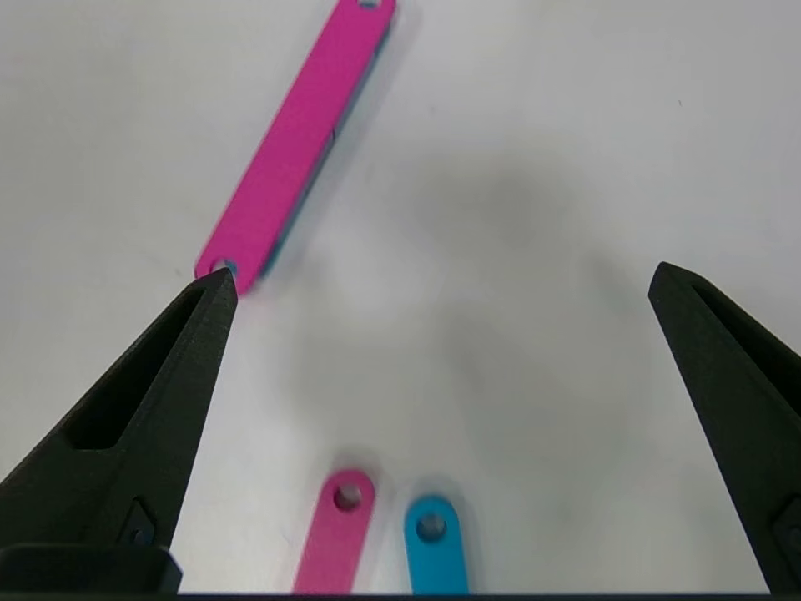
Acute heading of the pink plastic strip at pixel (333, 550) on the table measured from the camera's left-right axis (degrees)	75 degrees
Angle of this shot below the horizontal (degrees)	80 degrees
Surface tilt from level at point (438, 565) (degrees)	2 degrees
